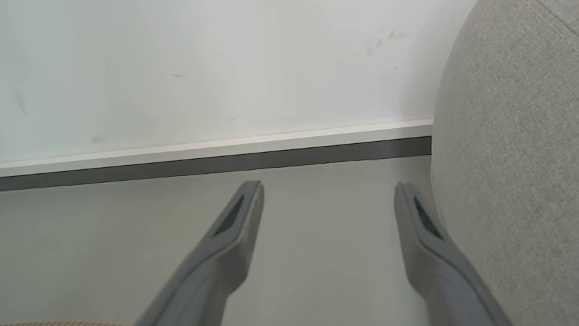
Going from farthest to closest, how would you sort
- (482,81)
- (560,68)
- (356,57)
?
(356,57) → (482,81) → (560,68)

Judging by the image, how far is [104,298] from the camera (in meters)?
0.474

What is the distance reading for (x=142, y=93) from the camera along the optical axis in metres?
0.521

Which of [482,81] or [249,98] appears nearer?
[482,81]

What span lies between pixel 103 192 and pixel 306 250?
401 millimetres

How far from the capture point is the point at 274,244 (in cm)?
47.4

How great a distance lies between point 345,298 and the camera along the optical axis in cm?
39.6

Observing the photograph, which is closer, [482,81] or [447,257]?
[447,257]

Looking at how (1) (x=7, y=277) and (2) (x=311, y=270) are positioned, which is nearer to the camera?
(2) (x=311, y=270)

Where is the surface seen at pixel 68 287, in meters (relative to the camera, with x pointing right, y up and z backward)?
(-0.314, -0.178, -0.499)

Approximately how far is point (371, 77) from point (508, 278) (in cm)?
34.9

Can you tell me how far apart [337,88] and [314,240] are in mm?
219

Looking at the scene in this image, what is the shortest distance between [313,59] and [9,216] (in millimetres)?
614

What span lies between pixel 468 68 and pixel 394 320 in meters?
0.288

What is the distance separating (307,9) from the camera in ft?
1.316

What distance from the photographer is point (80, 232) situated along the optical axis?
57.4 centimetres

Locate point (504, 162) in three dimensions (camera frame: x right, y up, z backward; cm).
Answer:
(11.4, 0.0, -16.3)

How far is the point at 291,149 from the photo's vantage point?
56.1 cm

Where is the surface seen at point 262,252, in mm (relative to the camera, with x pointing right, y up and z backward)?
(-38, -125, -470)

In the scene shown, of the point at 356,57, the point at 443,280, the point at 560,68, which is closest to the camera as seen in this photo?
the point at 443,280

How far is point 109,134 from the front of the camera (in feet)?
1.927

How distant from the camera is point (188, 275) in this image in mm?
75

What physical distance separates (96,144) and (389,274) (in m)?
0.529
